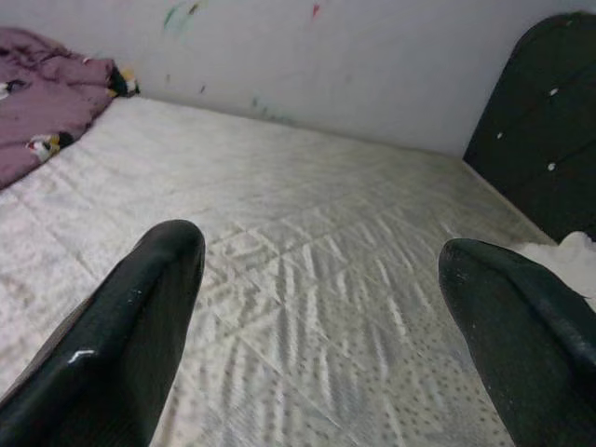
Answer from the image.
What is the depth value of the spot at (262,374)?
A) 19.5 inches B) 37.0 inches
A)
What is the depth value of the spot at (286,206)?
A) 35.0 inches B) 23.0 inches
A)
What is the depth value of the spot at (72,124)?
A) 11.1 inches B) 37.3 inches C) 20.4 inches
B)
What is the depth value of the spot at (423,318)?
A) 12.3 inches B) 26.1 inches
B)
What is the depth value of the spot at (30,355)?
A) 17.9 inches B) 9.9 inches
A)
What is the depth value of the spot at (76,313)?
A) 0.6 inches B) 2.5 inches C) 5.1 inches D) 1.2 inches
B)
